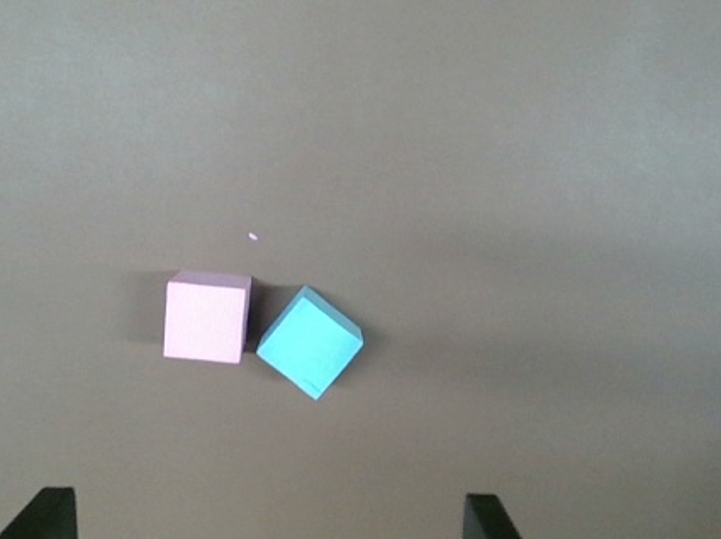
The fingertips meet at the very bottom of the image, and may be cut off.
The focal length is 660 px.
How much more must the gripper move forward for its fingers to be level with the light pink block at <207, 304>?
35.5cm
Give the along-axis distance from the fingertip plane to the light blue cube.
35.2cm
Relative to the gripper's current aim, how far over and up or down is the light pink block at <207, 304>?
left: 7.2cm, up: 1.1cm
